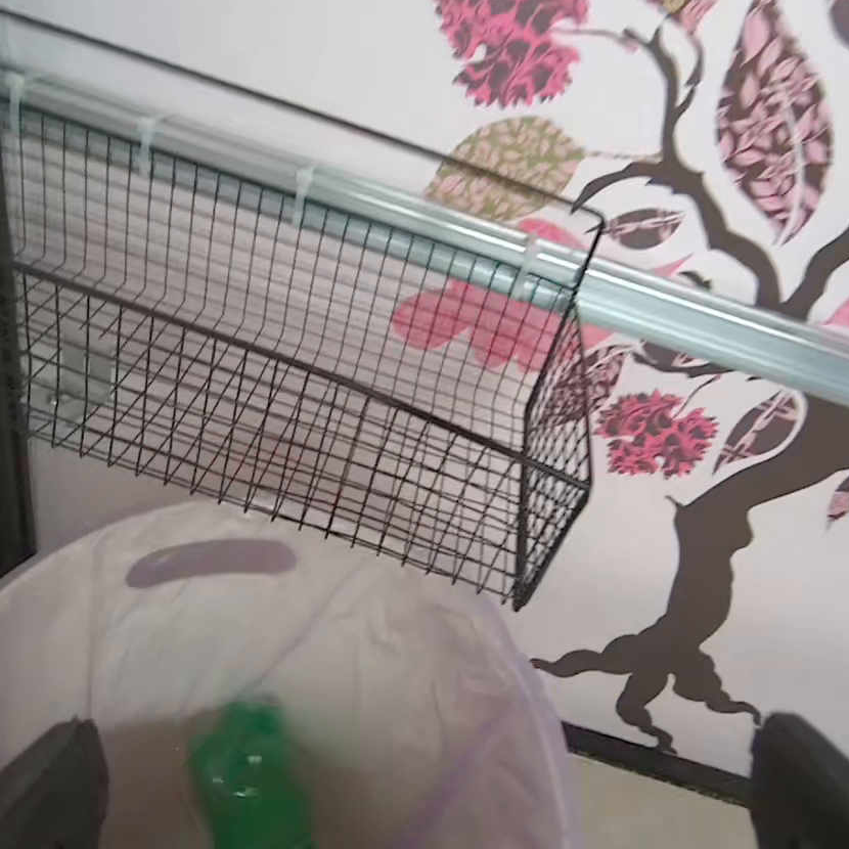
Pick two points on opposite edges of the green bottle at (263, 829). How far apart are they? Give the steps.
Physical size ≈ 5.8 cm
Edge pixels: (214, 846), (310, 814)
Size in pixels = √((310 - 214)² + (846 - 814)²) = 101 px
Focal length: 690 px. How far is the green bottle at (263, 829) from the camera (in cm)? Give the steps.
Depth = focal length × physical size / size in pixels = 690 × 5.8 / 101 = 39.6 cm
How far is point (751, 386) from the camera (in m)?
0.470
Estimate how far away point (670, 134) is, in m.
0.382
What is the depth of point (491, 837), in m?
0.318
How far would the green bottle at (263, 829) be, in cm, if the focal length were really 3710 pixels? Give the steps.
Depth = focal length × physical size / size in pixels = 3710 × 5.8 / 101 = 213.0 cm
